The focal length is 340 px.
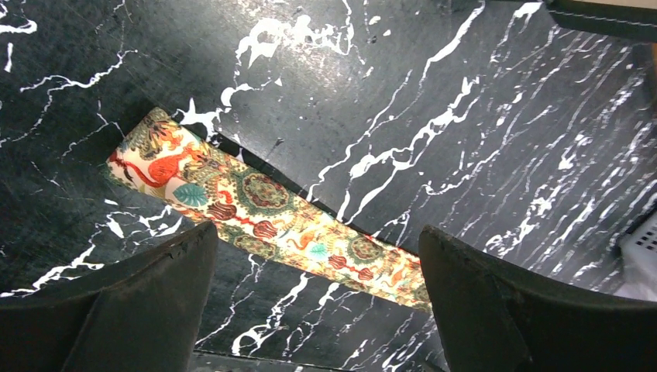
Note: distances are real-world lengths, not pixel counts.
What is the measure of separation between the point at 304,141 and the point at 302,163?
0.015m

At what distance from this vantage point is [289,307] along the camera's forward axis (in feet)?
0.894

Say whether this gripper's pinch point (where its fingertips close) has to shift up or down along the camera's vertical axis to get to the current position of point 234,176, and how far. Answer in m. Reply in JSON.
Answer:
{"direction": "up", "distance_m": 0.025}

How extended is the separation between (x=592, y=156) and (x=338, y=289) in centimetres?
32.1

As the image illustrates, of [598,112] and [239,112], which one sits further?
[598,112]

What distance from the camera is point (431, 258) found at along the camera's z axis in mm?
130

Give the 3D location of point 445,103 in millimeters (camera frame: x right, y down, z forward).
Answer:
(88, -61, 239)

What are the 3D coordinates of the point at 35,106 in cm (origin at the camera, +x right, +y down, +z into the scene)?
(-12.3, -3.5, 14.2)

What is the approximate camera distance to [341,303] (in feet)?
0.984

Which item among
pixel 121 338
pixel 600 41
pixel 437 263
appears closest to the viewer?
pixel 121 338

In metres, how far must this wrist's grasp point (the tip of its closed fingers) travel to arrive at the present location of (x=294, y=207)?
0.059

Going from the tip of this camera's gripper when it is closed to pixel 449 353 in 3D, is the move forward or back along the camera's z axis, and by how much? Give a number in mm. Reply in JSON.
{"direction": "back", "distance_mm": 37}

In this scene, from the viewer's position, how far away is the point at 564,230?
0.428m

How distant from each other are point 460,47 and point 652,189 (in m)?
0.487

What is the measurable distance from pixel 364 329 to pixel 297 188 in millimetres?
193

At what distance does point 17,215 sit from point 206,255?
0.104 meters

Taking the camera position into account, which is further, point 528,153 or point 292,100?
point 528,153

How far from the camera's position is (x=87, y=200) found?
0.554 feet

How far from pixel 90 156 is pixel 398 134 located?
0.599ft

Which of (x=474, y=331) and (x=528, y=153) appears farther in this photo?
(x=528, y=153)

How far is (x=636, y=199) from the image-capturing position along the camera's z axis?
48.1cm

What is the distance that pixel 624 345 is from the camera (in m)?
0.052

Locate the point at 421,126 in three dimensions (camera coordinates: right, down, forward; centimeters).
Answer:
(7.1, -4.5, 24.0)

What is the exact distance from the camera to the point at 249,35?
0.539 feet

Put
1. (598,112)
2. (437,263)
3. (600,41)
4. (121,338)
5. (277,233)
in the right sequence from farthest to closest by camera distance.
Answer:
(598,112) > (600,41) > (277,233) > (437,263) > (121,338)

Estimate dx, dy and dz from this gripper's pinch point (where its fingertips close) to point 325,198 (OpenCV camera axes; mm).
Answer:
(4, -11, 85)

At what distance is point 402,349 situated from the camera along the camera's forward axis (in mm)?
394
